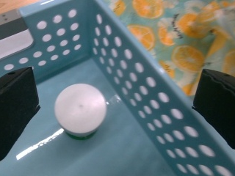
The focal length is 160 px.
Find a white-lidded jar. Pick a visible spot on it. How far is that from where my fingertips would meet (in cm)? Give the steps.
Where the fingertips would meet: pixel (111, 81), depth ~ 10.8 cm
White-lidded jar: pixel (80, 108), depth ~ 12.4 cm
Forward = object depth - fingertip depth = 12.4 - 10.8 = 1.6 cm
Right of the fingertips ~ -2.4 cm
Down from the fingertips ~ 2.1 cm
Distance = sqrt(forward**2 + right**2 + down**2) = sqrt(1.6**2 + (-2.4)**2 + 2.1**2) = 3.6 cm
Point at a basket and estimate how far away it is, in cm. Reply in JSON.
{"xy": [140, 84], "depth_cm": 13.9}
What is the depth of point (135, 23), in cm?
23.2
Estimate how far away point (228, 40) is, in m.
0.171
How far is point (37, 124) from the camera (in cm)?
16.9
